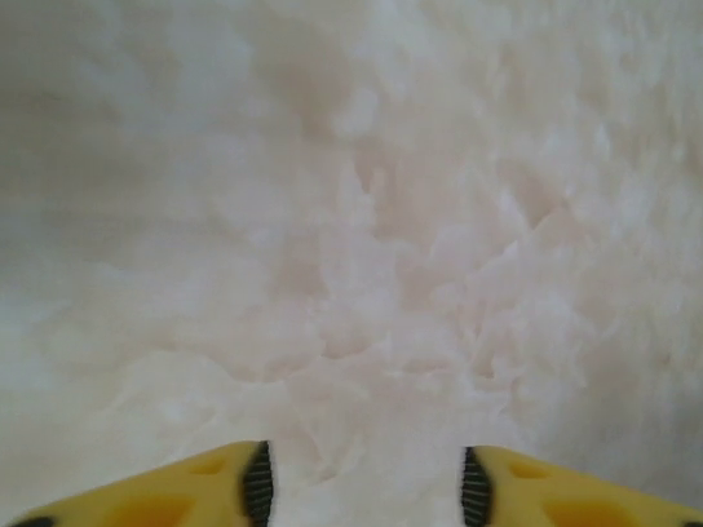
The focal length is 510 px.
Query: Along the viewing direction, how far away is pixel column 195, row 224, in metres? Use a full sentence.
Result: Measured from the camera, pixel column 195, row 224 is 0.16 metres away.
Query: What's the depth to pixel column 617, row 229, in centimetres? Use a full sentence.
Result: Seen from the camera, pixel column 617, row 229 lies at a depth of 28 centimetres.
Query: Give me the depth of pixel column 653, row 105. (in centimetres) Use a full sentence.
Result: In camera coordinates, pixel column 653, row 105 has a depth of 30 centimetres.
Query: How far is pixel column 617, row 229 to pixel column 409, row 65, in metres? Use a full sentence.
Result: The 3D distance between pixel column 617, row 229 and pixel column 409, row 65 comes to 0.16 metres.
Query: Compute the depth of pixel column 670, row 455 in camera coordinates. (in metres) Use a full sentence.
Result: Measured from the camera, pixel column 670, row 455 is 0.30 metres away.
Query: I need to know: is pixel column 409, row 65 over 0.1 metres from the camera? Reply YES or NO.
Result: YES
